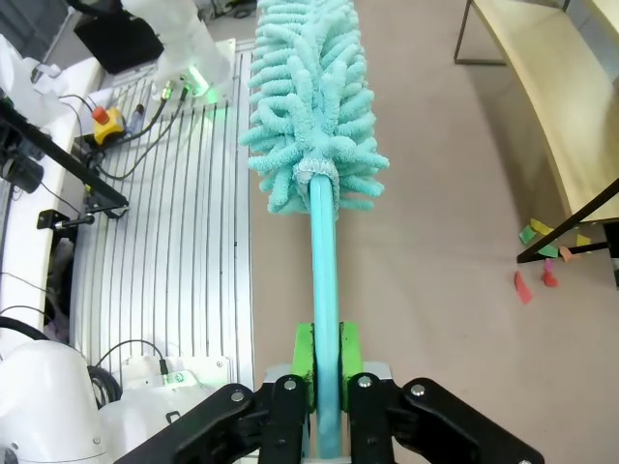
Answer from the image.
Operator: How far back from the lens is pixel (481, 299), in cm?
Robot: 44.8cm
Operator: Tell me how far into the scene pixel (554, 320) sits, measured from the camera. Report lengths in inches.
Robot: 16.4in
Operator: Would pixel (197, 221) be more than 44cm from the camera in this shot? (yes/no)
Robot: yes
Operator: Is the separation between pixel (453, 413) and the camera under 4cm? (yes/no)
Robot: no
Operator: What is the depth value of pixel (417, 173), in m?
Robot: 0.517m
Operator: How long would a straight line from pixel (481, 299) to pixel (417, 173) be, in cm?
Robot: 21.3cm
